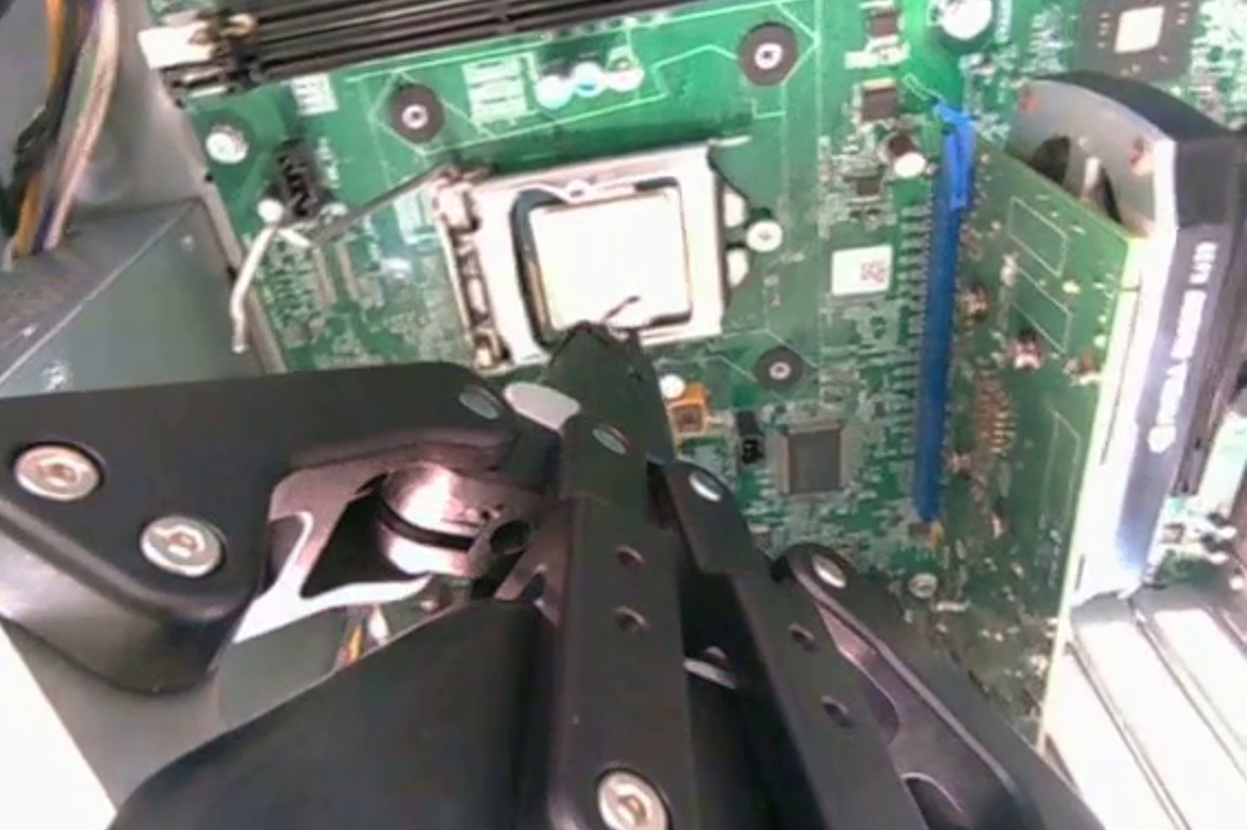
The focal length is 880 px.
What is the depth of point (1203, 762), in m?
0.21
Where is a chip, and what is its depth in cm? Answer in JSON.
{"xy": [1137, 9], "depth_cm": 16.9}
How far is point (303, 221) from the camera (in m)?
0.20
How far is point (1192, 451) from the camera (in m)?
0.21
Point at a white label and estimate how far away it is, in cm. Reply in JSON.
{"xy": [861, 270], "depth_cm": 20.3}
